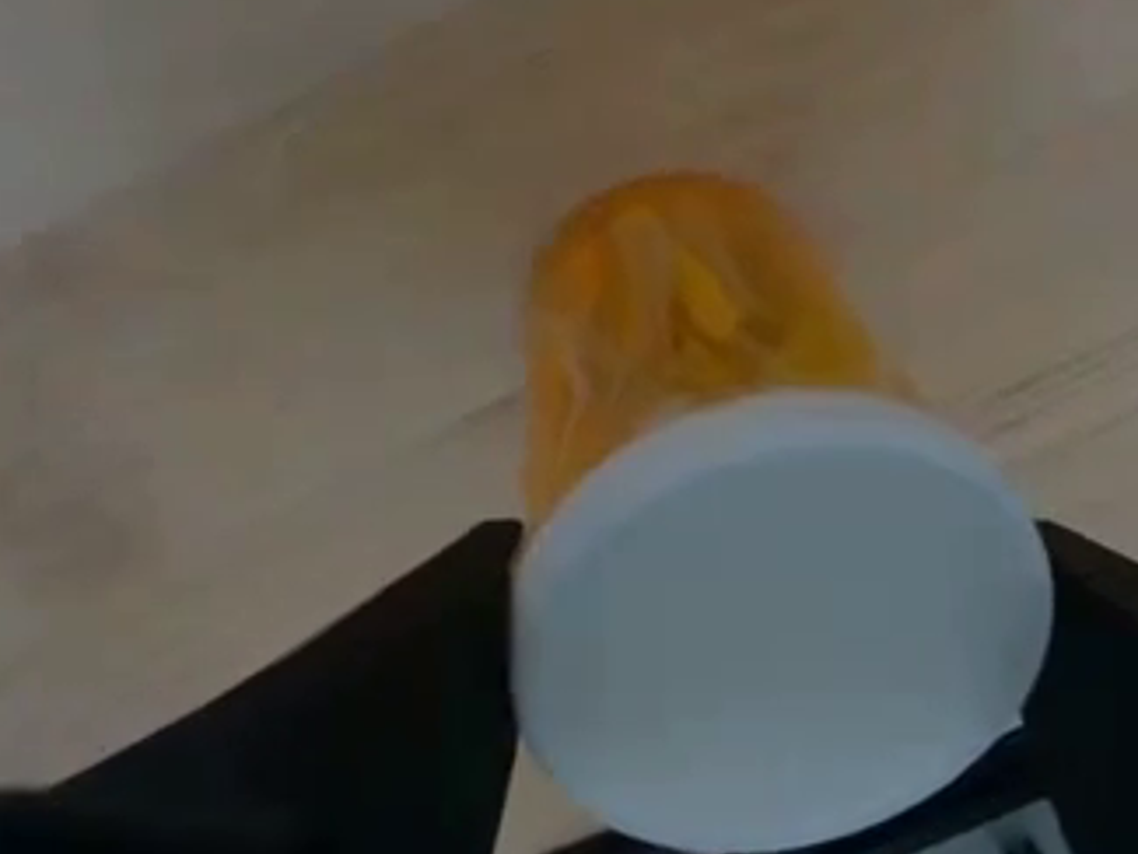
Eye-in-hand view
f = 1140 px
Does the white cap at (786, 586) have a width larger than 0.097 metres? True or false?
false
